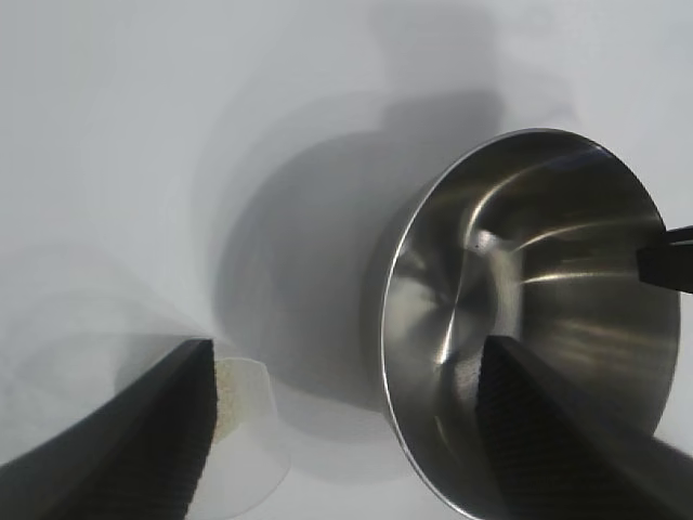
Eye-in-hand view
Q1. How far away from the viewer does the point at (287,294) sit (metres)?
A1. Roughly 0.343 m

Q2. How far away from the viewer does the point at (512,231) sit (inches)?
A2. Roughly 13.3 in

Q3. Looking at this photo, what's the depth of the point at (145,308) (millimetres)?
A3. Roughly 310 mm

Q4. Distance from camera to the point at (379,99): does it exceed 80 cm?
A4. No

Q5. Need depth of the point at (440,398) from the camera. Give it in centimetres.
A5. Roughly 33.6 cm

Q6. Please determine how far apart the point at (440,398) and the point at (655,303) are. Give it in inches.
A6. Roughly 5.3 in

